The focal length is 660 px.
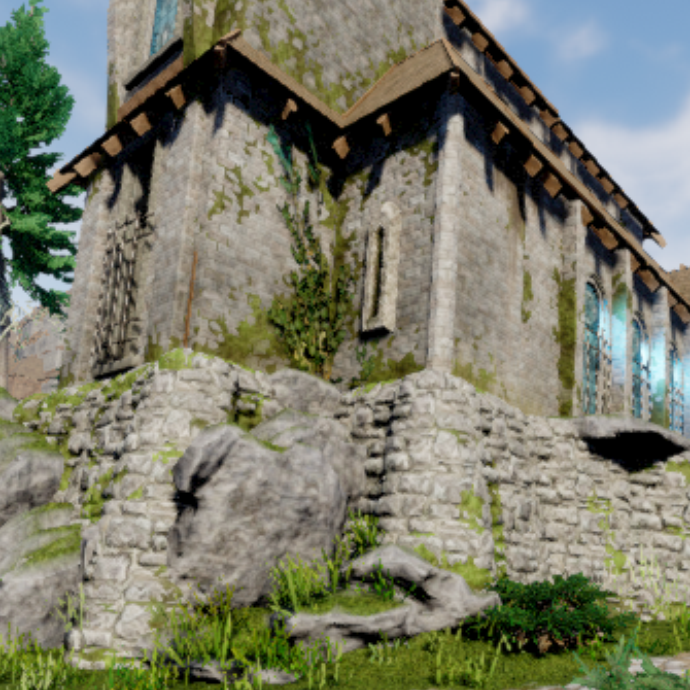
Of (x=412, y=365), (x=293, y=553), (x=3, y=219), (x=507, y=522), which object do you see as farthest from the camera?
(x=3, y=219)

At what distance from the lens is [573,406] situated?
14985 mm

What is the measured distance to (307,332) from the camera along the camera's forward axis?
1411cm

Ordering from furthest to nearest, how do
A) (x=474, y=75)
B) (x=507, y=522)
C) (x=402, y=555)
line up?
1. (x=474, y=75)
2. (x=507, y=522)
3. (x=402, y=555)

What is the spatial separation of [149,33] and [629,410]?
15.0m

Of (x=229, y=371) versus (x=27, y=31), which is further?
(x=27, y=31)

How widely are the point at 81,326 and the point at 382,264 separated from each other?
702 cm

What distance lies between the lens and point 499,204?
14.7m

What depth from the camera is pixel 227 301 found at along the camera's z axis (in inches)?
508

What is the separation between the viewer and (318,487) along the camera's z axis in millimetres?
9769

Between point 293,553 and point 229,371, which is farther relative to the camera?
point 229,371

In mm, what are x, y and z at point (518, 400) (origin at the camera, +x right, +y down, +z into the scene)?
(3768, 1269, 14018)

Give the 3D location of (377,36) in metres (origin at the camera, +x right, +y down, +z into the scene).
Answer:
(0.91, -7.26, 17.69)

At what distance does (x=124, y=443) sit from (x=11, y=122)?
13398 millimetres

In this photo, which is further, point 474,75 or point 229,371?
point 474,75

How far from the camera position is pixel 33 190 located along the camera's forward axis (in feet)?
70.4

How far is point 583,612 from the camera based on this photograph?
25.4ft

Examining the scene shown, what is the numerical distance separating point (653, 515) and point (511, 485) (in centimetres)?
380

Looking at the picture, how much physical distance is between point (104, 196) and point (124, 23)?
14.7ft

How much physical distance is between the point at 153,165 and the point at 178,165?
4.36ft

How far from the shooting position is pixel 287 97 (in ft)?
47.5

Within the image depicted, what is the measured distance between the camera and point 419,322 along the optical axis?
12.7 m

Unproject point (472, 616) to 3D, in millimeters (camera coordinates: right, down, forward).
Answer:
(1678, 3590, 8072)
